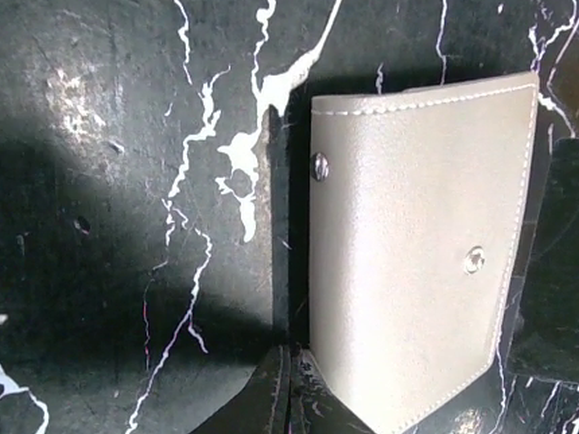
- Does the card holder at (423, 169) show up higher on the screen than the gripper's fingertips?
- Yes
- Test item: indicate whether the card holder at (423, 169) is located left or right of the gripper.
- Right
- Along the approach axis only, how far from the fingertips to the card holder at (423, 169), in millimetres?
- 29 mm
